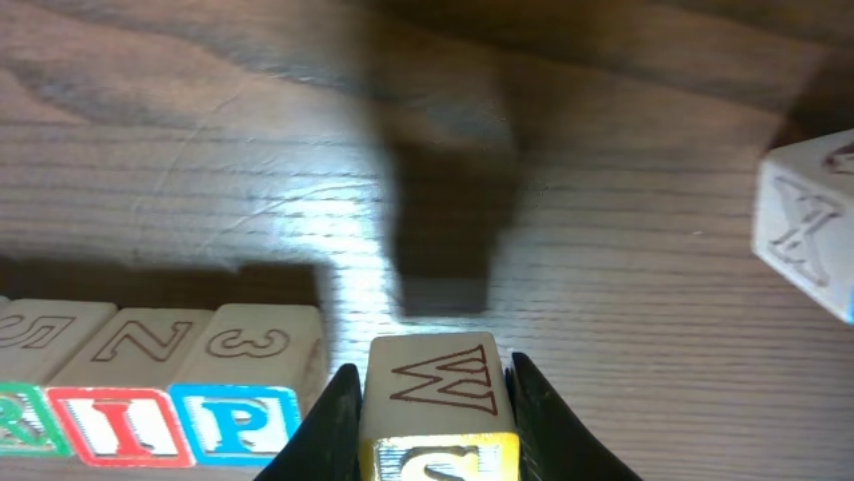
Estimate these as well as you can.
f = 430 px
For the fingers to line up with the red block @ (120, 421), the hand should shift 7.4 cm left.
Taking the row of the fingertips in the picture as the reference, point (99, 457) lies below it.
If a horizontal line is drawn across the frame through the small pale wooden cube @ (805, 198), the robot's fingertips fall below it.
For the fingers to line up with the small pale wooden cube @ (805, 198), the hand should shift 8.2 cm right.
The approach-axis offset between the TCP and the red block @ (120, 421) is 0.5 cm.
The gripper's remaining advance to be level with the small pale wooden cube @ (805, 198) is 1.6 cm.
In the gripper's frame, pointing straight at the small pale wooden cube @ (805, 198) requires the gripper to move up.
